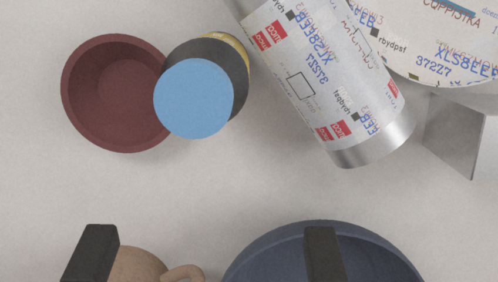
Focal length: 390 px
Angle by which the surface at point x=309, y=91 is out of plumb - 56°
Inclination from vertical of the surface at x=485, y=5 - 90°
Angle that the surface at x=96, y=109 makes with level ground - 51°
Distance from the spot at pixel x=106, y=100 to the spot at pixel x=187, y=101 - 0.15 m
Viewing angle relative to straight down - 18°
